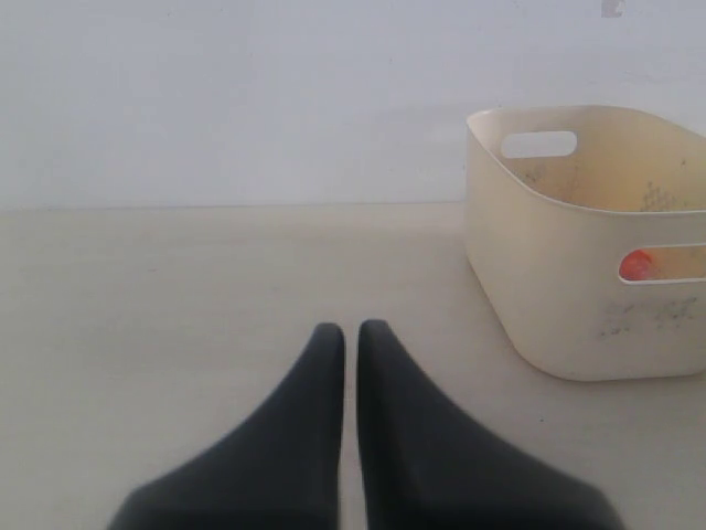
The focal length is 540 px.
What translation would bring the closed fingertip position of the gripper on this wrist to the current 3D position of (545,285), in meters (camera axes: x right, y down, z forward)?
(0.133, -0.001, 0.258)

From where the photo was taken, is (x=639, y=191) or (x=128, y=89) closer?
(x=639, y=191)

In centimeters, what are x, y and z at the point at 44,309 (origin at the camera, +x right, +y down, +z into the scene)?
(-28.2, 6.4, 50.5)

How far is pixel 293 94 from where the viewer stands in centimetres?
63.5

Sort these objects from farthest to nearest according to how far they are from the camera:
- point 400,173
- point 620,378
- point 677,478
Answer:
point 400,173
point 620,378
point 677,478

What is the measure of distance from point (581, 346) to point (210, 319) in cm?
30.5

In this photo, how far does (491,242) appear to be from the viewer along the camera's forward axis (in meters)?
0.456

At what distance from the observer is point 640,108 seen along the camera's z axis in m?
0.648

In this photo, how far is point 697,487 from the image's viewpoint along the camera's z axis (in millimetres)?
324

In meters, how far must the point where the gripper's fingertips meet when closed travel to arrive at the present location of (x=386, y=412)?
0.037

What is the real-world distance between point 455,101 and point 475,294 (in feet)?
0.826

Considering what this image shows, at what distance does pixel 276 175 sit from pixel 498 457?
0.631 m

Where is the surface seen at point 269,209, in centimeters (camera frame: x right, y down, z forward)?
(-10.4, -4.0, 69.3)

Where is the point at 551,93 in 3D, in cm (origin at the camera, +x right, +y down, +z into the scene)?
(23.3, -17.1, 63.7)

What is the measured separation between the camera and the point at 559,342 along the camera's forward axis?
387 mm

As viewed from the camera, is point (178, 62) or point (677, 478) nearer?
point (677, 478)

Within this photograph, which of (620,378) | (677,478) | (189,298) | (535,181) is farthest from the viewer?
(535,181)

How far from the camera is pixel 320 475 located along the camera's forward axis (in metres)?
0.060

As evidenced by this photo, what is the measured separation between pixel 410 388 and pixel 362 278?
1.491ft

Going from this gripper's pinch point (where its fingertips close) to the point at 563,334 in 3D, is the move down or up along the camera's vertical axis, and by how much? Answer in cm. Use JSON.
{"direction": "down", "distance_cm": 3.3}

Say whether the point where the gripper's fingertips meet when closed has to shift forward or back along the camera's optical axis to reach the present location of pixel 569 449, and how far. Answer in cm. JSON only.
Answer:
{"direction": "forward", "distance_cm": 23.2}

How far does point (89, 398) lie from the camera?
40.7cm

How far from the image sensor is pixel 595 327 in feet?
1.219

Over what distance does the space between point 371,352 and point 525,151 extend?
0.533m

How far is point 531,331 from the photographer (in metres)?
0.404

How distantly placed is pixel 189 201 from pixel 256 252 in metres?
0.160

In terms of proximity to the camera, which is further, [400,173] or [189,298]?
[400,173]
